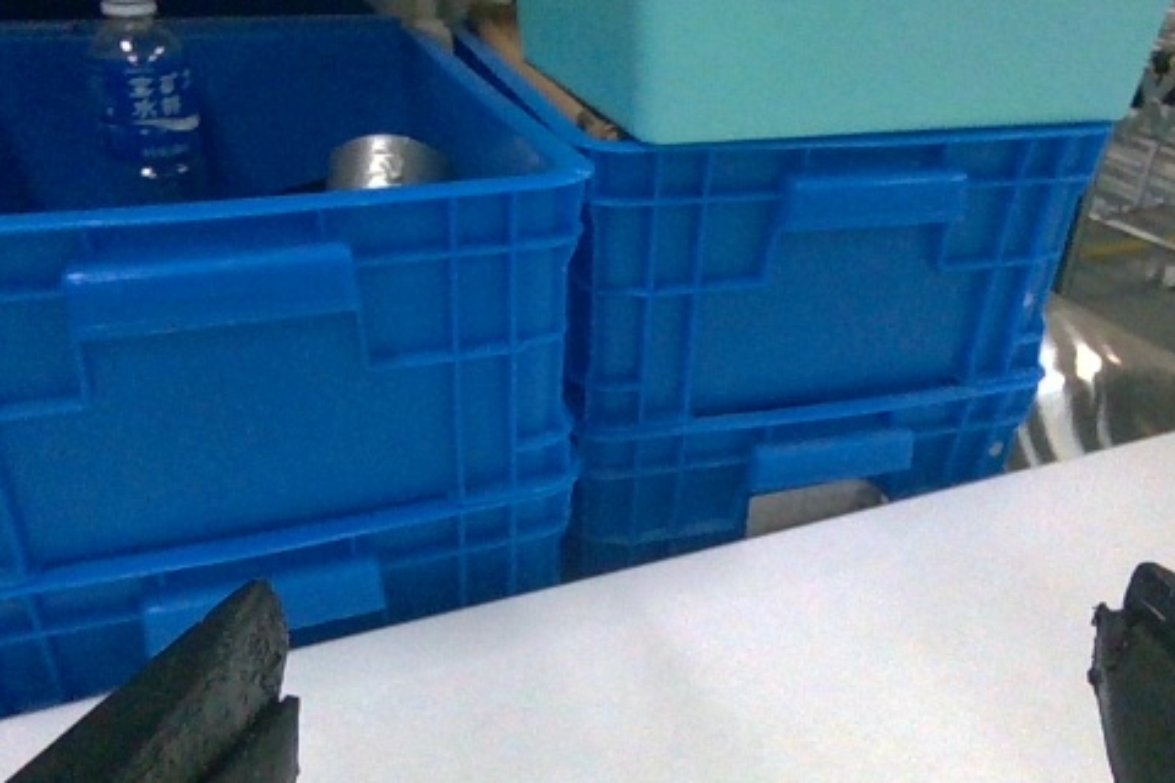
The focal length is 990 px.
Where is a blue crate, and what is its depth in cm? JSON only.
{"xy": [52, 390], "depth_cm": 38.0}
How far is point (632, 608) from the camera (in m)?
0.492
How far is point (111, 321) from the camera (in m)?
0.361
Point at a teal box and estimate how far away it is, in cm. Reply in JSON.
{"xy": [706, 18], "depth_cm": 43.7}
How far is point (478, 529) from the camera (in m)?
0.486
